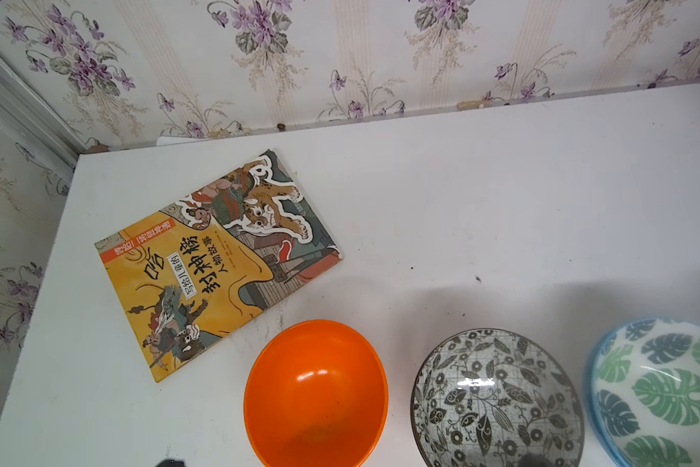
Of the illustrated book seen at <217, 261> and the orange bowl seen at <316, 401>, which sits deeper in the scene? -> The illustrated book
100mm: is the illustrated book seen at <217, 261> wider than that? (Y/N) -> Y
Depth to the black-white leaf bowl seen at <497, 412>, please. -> 29.2cm
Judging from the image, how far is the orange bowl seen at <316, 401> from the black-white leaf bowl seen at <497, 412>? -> 15.6cm
